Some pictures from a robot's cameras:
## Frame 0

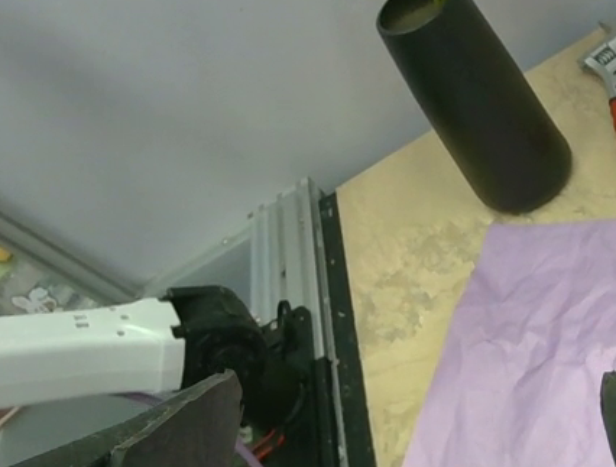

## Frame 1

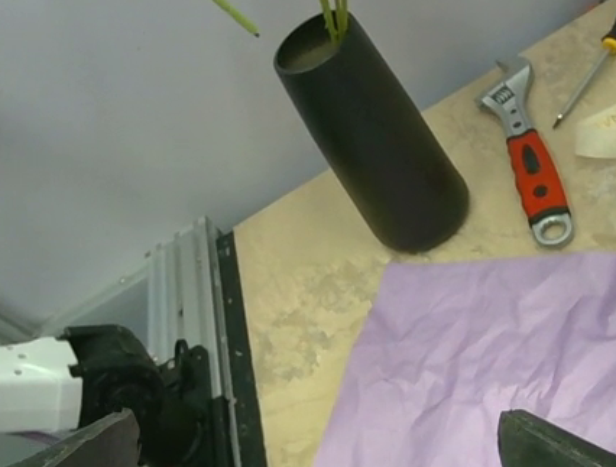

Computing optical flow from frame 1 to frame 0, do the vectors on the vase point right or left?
Right.
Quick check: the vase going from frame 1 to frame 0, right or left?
Right.
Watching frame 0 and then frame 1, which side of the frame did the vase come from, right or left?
Right.
